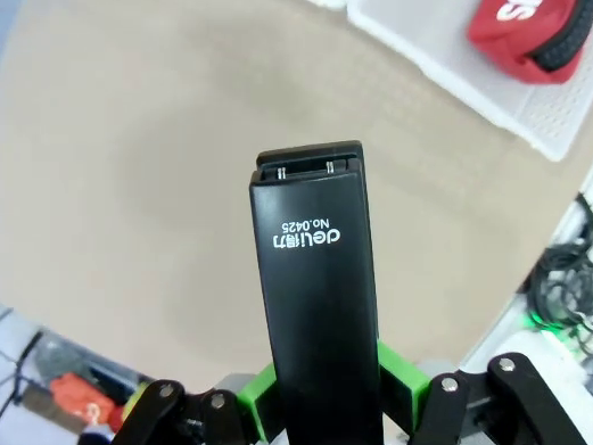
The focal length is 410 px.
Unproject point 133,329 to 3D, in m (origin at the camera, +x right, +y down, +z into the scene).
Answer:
(-0.177, 0.116, 0.416)

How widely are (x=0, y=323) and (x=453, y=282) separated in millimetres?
1820

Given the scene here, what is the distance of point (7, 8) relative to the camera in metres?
1.033

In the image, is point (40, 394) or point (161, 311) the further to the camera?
point (40, 394)

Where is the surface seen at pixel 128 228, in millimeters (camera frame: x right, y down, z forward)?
(-161, 5, 374)

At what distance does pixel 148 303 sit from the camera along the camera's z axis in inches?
15.95

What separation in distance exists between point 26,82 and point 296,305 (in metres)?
0.364

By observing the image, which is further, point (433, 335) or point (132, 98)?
point (433, 335)

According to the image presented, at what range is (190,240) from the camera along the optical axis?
383 mm

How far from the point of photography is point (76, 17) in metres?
0.299

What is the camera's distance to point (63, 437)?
1615 millimetres

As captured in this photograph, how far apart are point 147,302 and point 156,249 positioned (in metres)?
0.063

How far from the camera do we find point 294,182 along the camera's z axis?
0.320ft

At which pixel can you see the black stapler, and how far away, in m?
[314,307], 0.104 m

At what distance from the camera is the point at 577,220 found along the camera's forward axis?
551mm

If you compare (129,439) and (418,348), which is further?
(418,348)

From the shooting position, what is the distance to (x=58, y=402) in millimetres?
1355

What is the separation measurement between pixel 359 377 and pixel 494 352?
627 mm
